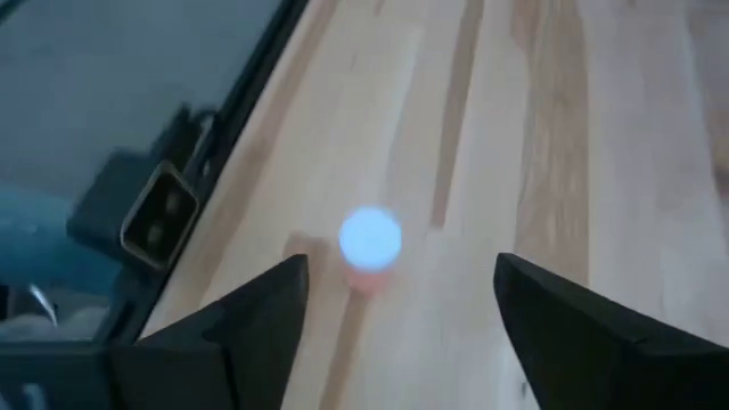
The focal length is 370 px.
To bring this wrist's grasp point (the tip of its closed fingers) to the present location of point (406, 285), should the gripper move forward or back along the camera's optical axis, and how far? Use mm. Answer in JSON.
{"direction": "forward", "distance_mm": 94}

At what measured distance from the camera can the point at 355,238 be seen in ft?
0.501

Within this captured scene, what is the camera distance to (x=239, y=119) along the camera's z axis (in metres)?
0.242

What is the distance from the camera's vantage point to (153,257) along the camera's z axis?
0.176 metres

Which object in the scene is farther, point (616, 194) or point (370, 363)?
point (616, 194)

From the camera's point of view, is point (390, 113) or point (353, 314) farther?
point (390, 113)

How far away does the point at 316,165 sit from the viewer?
231 mm

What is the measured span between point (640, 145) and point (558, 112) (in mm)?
60

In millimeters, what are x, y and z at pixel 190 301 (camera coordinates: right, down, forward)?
(-94, 50, 193)

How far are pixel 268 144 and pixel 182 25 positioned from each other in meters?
0.158

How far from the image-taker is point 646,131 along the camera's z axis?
0.263 metres

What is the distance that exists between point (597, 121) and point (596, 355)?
250 mm

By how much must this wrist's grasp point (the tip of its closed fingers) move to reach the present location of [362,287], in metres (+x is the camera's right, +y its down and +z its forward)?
(-0.014, 0.024, 0.087)

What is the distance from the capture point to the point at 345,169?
232 mm

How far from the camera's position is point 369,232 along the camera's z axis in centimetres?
15.4

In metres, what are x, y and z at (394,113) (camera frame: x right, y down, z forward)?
(0.017, -0.064, 0.253)

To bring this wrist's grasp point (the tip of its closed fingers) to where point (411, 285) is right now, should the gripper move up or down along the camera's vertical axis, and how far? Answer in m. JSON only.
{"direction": "down", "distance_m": 0.025}

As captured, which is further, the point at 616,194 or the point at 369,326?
the point at 616,194

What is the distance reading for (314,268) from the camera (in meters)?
0.205

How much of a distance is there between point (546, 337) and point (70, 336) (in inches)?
8.61

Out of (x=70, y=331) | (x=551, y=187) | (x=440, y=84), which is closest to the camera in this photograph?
(x=70, y=331)

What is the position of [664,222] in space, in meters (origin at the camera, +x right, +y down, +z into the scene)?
(0.187, 0.010, 0.232)

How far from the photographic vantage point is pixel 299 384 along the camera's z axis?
0.594ft

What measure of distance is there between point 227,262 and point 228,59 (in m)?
0.162

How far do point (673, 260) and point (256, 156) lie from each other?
10.38 inches

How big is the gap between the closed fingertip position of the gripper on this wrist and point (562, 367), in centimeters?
4.7

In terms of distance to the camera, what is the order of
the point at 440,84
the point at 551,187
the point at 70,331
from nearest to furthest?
1. the point at 70,331
2. the point at 551,187
3. the point at 440,84
